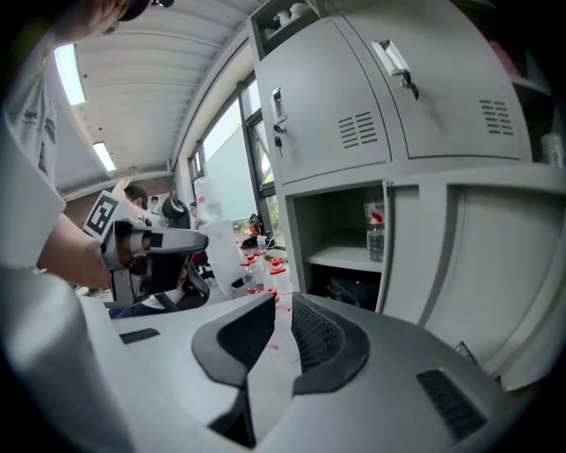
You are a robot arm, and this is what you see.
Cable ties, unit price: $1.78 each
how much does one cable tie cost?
$1.78
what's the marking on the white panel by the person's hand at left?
It has a black and white square pattern, like a fiducial tag.
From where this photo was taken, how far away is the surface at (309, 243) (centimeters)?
47 cm
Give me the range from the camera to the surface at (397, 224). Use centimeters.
20 cm
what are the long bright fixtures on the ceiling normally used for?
lighting the room
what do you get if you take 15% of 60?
15% of 60 is 9.
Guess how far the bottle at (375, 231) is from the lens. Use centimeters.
30 cm
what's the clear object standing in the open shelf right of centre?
a plastic bottle
